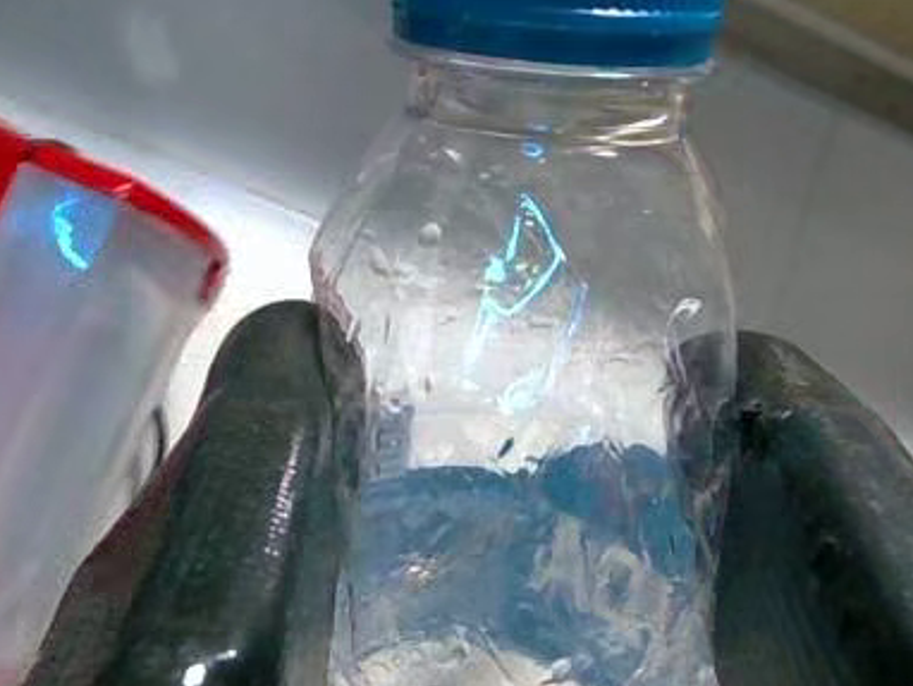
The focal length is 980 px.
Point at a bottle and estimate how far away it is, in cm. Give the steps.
Location: (527, 431)
Edge pixels: (363, 381), (731, 390)
Size in pixels = √((731 - 363)² + (390 - 381)²) = 368 px
True size ≈ 3.3 cm
Depth = focal length · true size / size in pixels = 980 · 3.3 / 368 = 8.8 cm
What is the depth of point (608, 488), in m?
0.09
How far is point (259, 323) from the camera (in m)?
0.10
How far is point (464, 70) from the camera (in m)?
0.08
